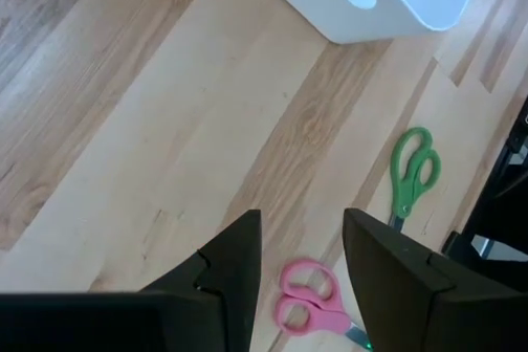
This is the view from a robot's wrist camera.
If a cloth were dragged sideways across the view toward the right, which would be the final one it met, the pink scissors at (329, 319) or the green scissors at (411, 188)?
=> the green scissors
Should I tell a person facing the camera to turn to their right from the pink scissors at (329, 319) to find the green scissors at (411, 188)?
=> no
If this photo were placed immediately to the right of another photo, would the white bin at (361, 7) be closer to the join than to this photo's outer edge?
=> no
